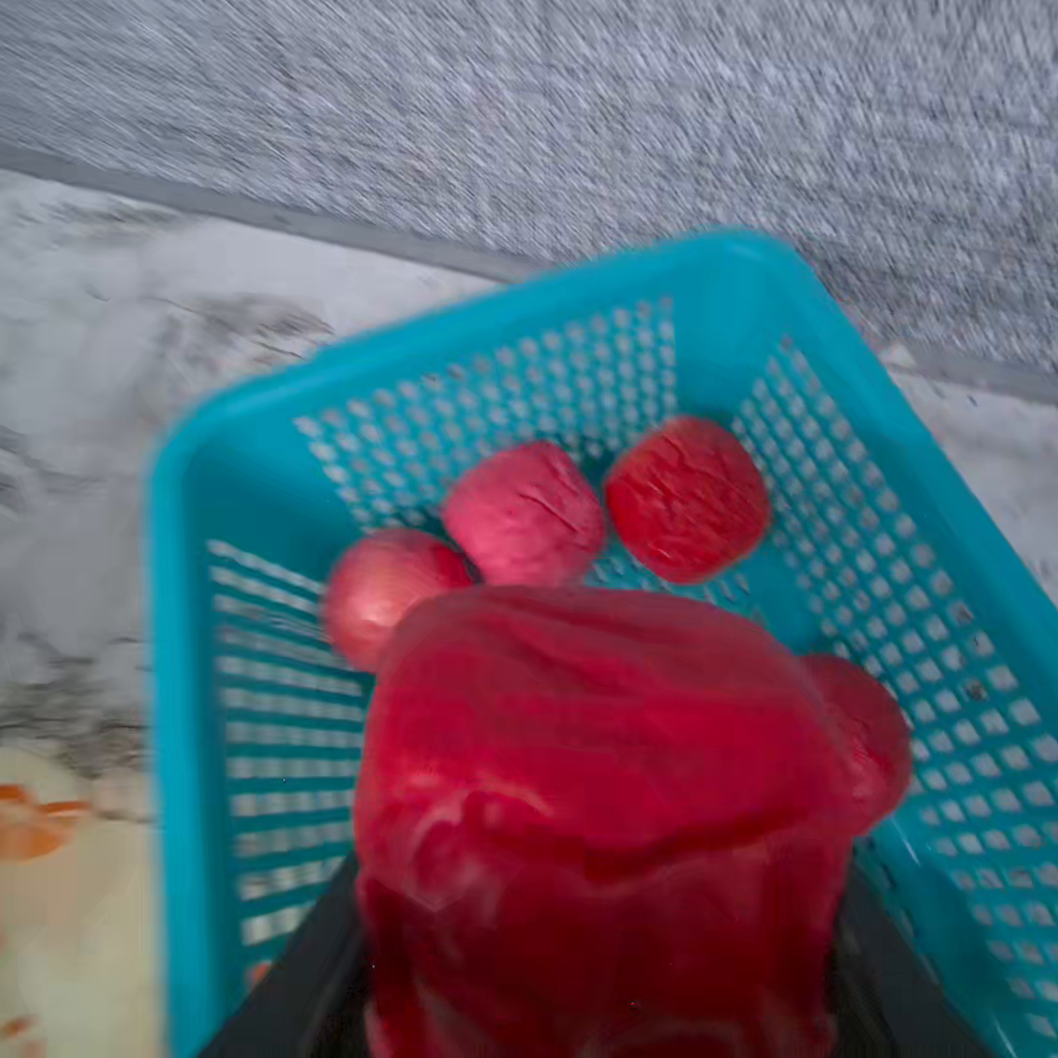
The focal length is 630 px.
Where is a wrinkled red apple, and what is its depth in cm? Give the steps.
Position in the image: (685, 489)
Edge pixels: (643, 438), (731, 564)
Span in pixels = sqrt((731 - 643)^2 + (564 - 438)^2) = 154 px
Real span ≈ 6.7 cm
Depth = focal length * real span / span in pixels = 630 * 6.7 / 154 = 27.4 cm
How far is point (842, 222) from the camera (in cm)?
31.4
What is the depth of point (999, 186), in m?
0.28
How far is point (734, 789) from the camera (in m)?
0.07
